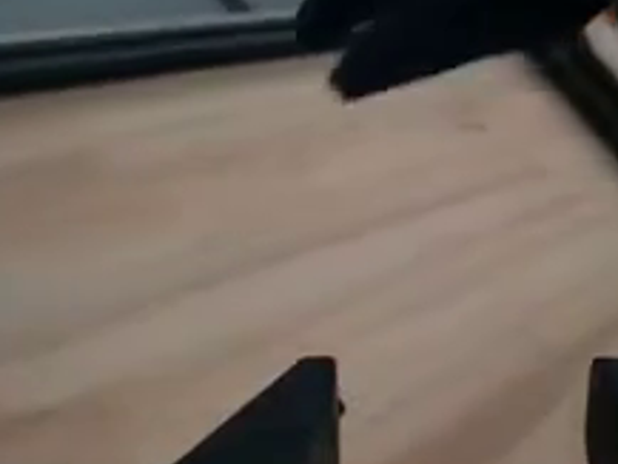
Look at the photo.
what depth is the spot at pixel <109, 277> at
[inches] 16.8 in
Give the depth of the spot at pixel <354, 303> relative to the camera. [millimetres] 487 mm
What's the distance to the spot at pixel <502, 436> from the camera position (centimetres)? 47.3 cm
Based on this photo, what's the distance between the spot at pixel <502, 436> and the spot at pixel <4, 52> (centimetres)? 31.5 cm
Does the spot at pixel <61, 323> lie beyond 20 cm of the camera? yes
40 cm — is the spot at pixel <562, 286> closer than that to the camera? no
